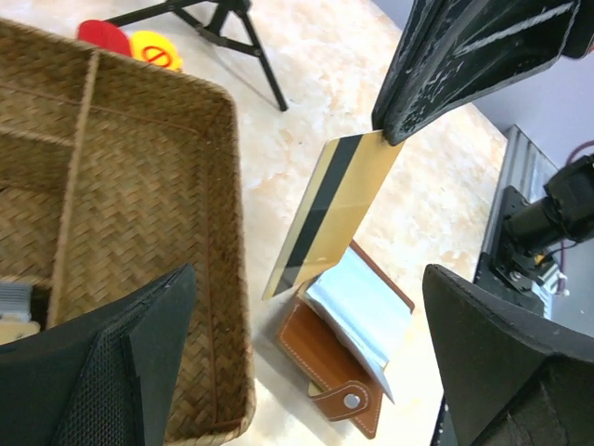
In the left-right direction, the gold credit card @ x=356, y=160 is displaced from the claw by 0.7in right.
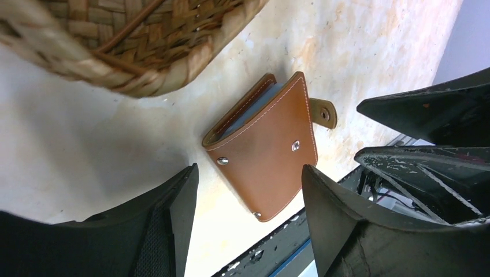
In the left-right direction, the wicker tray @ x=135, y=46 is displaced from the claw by 1.7in left.
